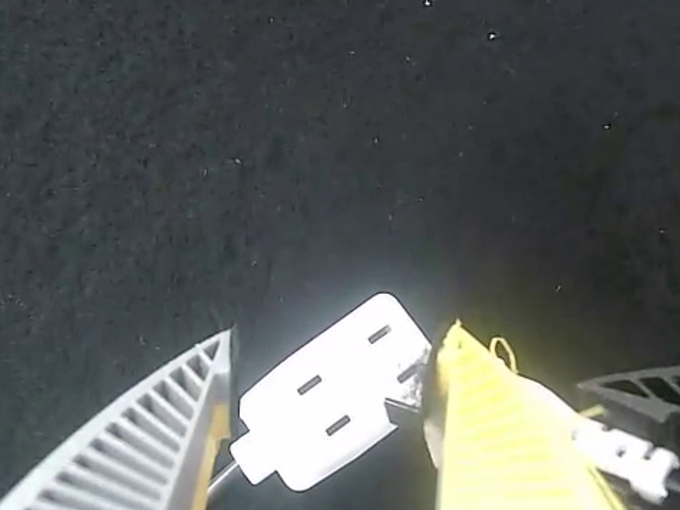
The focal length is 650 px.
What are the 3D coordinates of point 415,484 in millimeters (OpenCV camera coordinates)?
(20, 61, 174)

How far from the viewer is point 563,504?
7.8cm

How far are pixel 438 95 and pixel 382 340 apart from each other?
0.087 m

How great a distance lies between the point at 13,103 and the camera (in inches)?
7.71

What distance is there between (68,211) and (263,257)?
0.059 metres

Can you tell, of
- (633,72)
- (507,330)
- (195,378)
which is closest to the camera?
(195,378)

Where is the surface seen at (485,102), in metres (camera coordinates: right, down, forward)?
(0.046, -0.048, 0.209)

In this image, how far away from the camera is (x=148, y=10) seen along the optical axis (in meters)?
0.209

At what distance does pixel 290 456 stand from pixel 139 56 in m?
0.131

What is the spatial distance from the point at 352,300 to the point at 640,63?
124 mm

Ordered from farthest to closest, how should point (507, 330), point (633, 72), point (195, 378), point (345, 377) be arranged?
point (633, 72)
point (507, 330)
point (345, 377)
point (195, 378)

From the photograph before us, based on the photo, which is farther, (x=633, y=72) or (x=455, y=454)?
(x=633, y=72)

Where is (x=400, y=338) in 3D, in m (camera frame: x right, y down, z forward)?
(0.015, 0.021, 0.164)

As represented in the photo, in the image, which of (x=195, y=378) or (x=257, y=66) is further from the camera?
(x=257, y=66)

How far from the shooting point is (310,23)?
0.213 meters

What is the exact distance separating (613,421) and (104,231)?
0.139 meters

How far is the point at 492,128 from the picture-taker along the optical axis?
0.679 feet

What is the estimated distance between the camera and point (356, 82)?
20.8 cm

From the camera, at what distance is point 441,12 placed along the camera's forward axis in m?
0.218

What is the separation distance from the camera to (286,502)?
0.558 feet

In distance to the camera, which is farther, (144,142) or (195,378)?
(144,142)

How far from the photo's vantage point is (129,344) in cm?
17.7

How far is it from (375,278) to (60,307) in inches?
3.50
